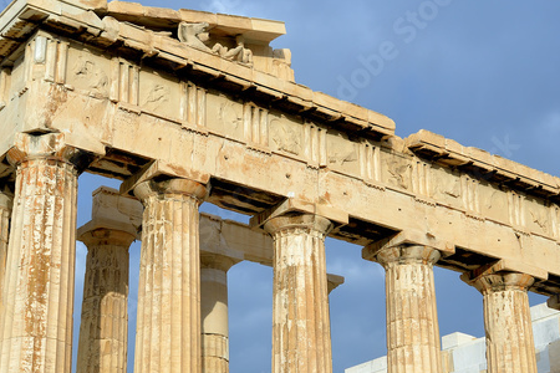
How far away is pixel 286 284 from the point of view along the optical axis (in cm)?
2482

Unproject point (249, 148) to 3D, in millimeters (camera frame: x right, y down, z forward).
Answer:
(-704, -875, 24750)

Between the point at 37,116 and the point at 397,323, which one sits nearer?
the point at 37,116

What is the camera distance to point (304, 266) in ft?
81.6

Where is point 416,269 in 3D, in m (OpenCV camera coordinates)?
(3.46, 2.10, 26.80)

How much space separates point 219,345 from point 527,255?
880cm

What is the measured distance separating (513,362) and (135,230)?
34.7ft

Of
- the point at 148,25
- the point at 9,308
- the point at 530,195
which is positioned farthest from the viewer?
the point at 530,195

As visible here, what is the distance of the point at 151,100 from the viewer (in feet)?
77.7

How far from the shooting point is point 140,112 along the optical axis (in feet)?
76.4

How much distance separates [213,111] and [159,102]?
1.42 metres

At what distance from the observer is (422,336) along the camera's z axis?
26.1 meters

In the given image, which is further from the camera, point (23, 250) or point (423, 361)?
point (423, 361)

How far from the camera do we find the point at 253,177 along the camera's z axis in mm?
24524

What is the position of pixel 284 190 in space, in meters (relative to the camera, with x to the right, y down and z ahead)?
(0.10, 0.11, 24.93)

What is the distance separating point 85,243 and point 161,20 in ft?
21.7

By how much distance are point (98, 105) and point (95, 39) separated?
56.1 inches

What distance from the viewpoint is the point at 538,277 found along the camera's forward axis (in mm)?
28943

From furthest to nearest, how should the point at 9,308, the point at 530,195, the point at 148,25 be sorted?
the point at 530,195 > the point at 148,25 > the point at 9,308

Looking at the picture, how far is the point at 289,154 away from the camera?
25409 millimetres

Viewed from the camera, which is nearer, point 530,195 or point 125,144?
point 125,144

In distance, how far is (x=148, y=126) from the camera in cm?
2336

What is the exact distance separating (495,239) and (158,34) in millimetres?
10760
